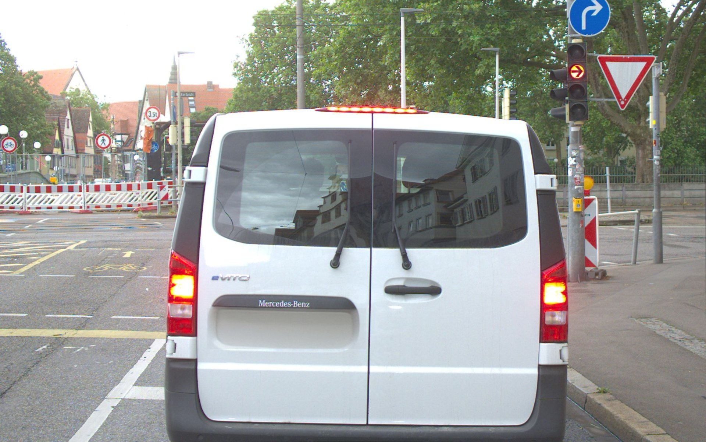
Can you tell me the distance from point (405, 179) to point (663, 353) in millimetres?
6057

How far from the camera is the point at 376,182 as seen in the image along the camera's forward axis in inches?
211

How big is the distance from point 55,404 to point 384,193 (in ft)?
13.4

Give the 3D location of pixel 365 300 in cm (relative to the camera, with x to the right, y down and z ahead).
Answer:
(7, 36, 545)

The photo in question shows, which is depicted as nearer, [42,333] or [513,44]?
[42,333]

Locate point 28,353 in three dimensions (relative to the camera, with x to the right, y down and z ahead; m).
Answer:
(-2.79, 1.17, 10.93)

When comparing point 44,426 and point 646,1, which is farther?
point 646,1

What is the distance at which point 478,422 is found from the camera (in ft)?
17.9

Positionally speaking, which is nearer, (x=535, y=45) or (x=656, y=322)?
(x=656, y=322)

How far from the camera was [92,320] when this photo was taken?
1316 cm

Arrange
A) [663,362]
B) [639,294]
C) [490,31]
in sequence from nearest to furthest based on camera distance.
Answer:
1. [663,362]
2. [639,294]
3. [490,31]

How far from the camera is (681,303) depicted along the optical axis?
14.9m

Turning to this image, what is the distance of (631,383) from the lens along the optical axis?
9231 mm

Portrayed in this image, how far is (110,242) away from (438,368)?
2165cm

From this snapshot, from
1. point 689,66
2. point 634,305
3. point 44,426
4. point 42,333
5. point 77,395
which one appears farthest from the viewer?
point 689,66

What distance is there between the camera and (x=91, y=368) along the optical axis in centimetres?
1016

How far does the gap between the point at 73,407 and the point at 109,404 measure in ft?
0.91

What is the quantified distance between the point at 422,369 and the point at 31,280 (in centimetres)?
1287

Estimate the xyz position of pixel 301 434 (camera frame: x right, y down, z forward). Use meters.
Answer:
(-0.21, 0.94, 5.48)

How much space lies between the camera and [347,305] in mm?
5445

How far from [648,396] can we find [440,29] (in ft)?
119

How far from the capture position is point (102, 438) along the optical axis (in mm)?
7622

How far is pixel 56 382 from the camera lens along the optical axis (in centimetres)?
944
